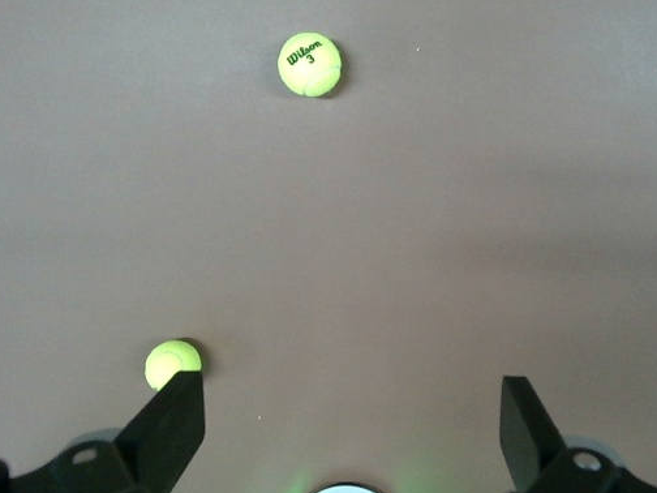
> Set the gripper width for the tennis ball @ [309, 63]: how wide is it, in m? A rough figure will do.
0.07 meters.
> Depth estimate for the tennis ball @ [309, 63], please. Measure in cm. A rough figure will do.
53 centimeters.
